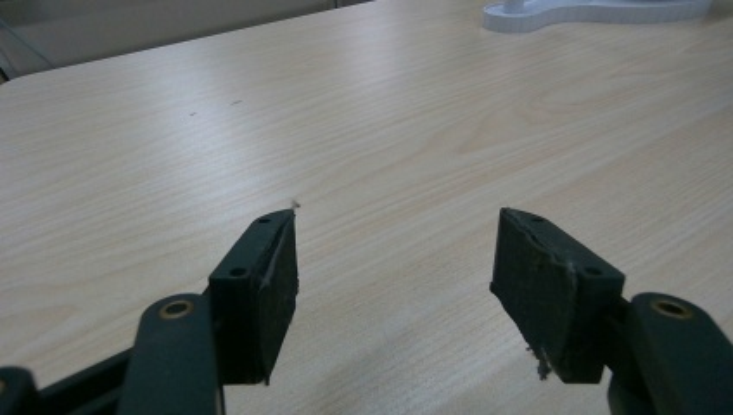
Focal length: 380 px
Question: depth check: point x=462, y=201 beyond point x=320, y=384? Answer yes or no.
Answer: Yes.

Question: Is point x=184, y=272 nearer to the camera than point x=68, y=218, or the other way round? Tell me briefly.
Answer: Point x=184, y=272 is closer to the camera.

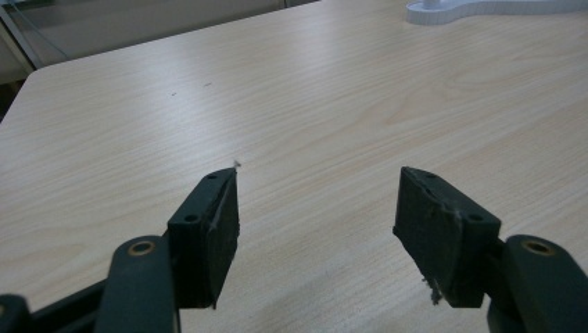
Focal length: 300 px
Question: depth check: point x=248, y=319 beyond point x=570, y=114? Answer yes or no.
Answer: No.

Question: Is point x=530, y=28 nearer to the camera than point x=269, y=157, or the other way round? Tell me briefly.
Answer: Point x=269, y=157 is closer to the camera.

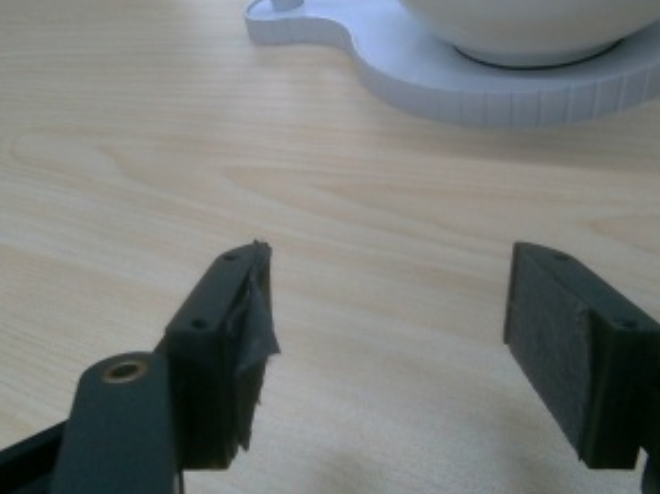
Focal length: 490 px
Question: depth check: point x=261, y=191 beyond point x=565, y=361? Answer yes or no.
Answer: Yes.

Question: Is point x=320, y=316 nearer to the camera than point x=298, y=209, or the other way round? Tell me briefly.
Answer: Point x=320, y=316 is closer to the camera.

